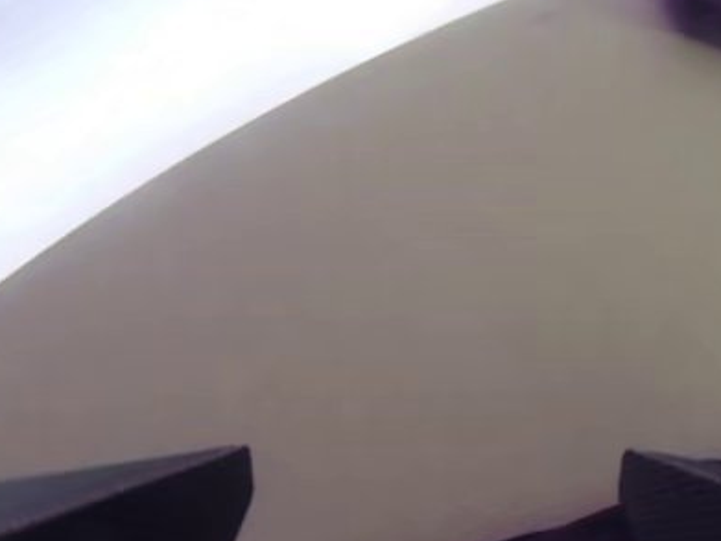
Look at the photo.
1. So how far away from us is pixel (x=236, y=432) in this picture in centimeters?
Pixel (x=236, y=432) sits about 33.2 centimetres away.
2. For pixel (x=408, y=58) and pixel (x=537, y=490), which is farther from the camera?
That's pixel (x=408, y=58).
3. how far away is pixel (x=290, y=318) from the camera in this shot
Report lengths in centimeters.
It's roughly 36.6 centimetres from the lens.
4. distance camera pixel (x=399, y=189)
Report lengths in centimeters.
40.7 centimetres from the camera.
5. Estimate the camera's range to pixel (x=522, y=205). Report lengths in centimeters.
Around 38.9 centimetres.
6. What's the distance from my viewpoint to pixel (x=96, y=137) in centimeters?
Maybe 51.5 centimetres.
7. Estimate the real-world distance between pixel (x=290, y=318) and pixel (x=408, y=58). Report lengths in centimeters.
About 23.6 centimetres, straight-line.
